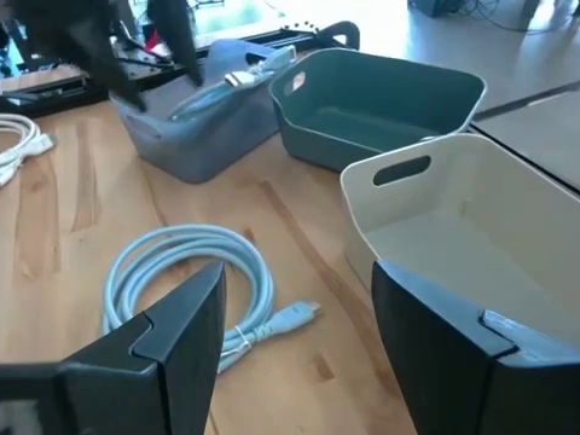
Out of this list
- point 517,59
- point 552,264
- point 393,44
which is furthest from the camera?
point 393,44

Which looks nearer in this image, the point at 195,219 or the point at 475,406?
the point at 475,406

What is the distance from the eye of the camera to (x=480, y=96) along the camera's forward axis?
1.373 ft

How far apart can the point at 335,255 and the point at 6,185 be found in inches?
15.55

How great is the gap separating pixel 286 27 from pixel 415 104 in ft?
1.20

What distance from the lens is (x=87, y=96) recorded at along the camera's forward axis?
1.896 feet

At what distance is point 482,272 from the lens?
328 mm

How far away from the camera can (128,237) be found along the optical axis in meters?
0.38

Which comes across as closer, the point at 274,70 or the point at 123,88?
the point at 123,88

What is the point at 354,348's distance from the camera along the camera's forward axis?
289mm

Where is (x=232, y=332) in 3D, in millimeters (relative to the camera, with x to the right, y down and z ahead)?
(-42, 84, 285)

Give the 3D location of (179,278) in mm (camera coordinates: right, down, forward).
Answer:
(-97, 53, 340)

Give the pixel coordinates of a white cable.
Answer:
(248, 79)

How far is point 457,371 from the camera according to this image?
0.07 meters

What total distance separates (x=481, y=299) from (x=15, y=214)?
0.46 metres

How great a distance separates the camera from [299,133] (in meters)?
0.42

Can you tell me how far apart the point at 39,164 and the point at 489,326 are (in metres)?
0.54

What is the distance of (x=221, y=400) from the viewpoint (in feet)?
0.86
